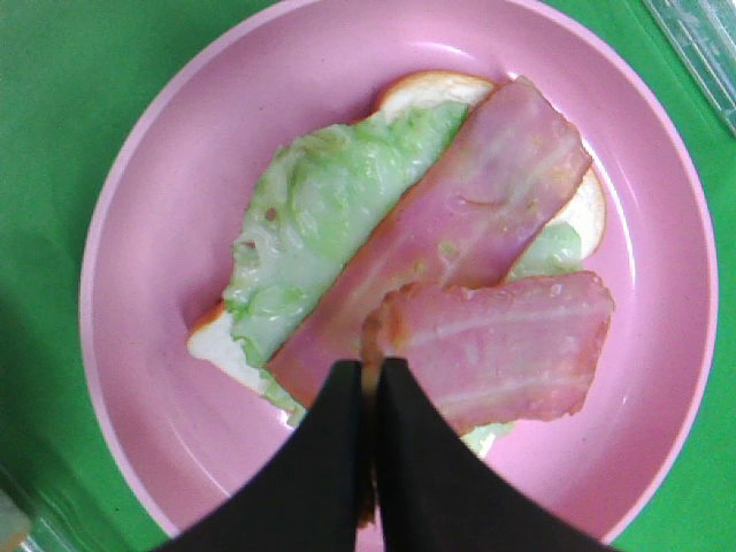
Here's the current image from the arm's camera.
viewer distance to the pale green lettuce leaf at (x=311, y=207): 17.6 centimetres.
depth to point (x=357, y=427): 9.5 centimetres.
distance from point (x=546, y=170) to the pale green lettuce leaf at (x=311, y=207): 7.8 centimetres.
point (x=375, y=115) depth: 18.2 centimetres.
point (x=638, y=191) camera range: 20.8 centimetres.
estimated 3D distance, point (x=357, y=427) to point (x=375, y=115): 11.4 centimetres.
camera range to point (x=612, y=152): 20.7 centimetres.
